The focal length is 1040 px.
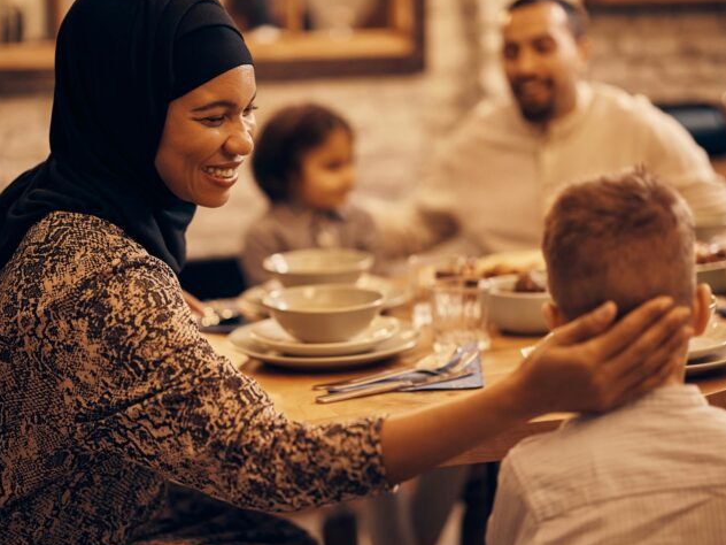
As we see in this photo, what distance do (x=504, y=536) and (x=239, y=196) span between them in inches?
134

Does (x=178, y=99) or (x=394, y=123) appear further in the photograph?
(x=394, y=123)

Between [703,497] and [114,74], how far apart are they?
893 mm

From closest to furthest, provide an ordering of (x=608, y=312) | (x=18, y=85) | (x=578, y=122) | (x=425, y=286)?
(x=608, y=312) < (x=425, y=286) < (x=578, y=122) < (x=18, y=85)

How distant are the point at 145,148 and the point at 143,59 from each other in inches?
4.7

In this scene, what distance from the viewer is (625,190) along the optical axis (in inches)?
44.9

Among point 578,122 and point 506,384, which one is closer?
point 506,384

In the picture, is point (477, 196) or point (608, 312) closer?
point (608, 312)

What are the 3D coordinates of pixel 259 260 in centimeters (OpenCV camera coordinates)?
(-29, -3, 286)

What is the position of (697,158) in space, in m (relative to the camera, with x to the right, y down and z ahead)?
(0.98, -0.33, 3.02)

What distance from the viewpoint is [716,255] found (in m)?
1.96

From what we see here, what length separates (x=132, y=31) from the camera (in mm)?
1360

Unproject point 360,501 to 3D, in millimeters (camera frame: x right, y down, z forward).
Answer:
(-8, 660, 2991)

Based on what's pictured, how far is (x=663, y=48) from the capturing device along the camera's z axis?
17.8 ft

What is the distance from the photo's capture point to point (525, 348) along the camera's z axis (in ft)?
5.55

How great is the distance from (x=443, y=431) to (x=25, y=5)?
3.54 m

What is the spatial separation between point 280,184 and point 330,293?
4.07 feet

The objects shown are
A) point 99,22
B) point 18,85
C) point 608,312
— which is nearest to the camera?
point 608,312

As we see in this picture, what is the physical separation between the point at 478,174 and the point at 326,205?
0.65m

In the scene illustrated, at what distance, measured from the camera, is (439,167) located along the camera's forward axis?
3.47 m

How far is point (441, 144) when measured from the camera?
15.7 feet

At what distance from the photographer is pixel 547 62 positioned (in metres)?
3.09

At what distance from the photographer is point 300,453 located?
118 cm
